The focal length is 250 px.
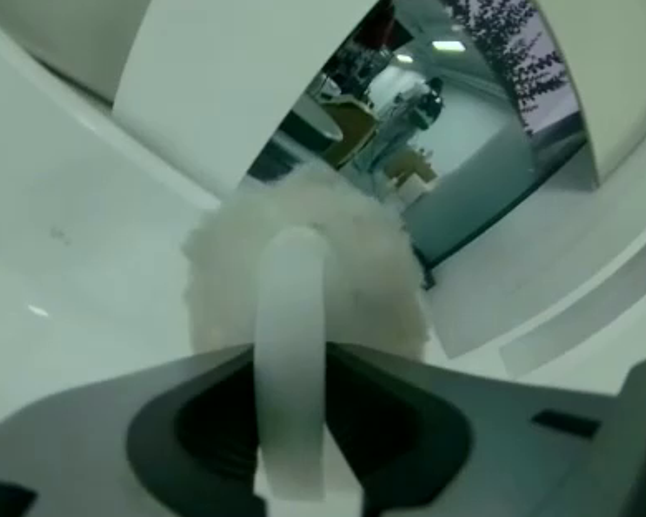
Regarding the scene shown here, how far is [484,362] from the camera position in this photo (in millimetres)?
1088

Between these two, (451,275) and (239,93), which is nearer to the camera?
(239,93)

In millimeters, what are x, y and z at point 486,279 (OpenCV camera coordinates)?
(550, 82, 779)

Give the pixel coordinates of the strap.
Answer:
[297, 330]

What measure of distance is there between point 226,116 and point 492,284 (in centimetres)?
89.3

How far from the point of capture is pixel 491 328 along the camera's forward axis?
701mm

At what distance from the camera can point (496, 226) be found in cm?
80.7

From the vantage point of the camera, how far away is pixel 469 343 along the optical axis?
737 millimetres

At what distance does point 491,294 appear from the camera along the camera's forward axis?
0.745 m

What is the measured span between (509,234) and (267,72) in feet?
2.872

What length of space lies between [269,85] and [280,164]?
0.277 metres

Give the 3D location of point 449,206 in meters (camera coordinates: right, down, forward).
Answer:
(0.545, -0.211, 0.997)

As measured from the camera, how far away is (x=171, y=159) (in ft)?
1.422

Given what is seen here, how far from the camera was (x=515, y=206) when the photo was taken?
2.494 ft

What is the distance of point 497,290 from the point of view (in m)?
0.730

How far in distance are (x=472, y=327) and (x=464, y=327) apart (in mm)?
29
